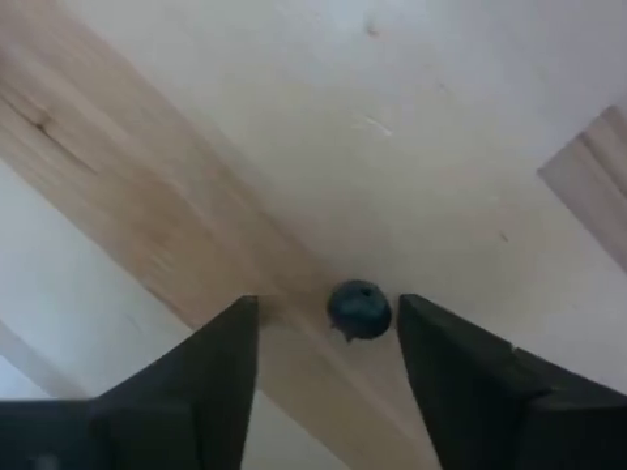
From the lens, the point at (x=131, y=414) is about 3.8 cm away.
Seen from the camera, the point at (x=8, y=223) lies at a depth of 9.9 cm.
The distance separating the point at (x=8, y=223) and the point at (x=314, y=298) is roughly 7.8 cm.
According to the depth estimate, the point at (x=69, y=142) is 9.3 cm from the camera.
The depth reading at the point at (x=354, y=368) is 11.1 cm.
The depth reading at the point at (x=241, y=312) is 9.1 cm.
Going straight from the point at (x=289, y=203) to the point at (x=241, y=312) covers 2.8 cm.
